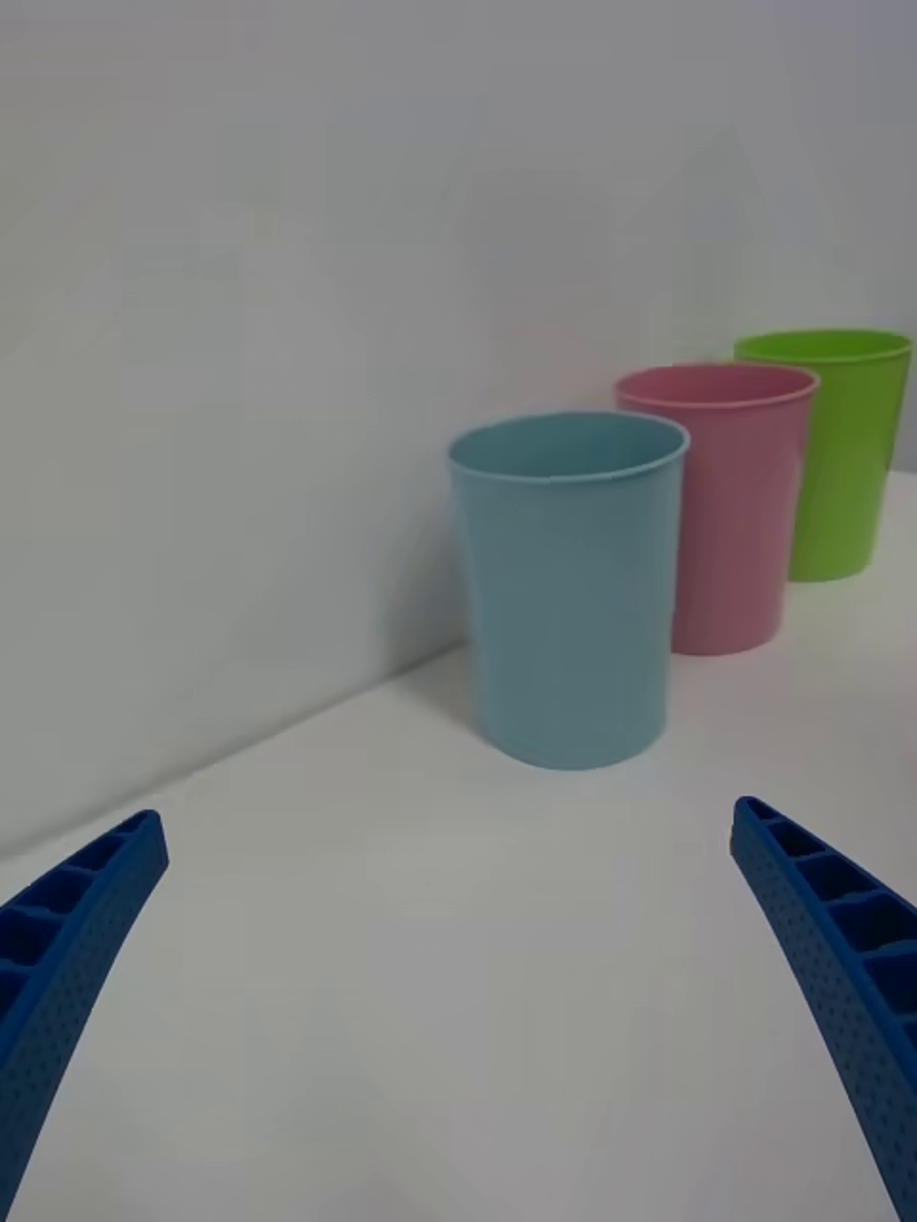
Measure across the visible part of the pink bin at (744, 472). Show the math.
Real span ≈ 26.7 cm
Opposite edges: (717, 365), (717, 653)
Apparent span = 653 - 365 = 288 px
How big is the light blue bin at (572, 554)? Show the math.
Real span ≈ 26.9 cm
Opposite edges: (569, 413), (569, 768)
Apparent span = 768 - 413 = 355 px
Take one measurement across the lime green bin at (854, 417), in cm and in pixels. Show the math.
Real span ≈ 27.1 cm
Opposite edges: (823, 331), (823, 579)
Apparent span = 579 - 331 = 248 px
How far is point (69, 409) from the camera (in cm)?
46.3
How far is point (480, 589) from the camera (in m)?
0.509
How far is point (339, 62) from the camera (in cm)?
48.2
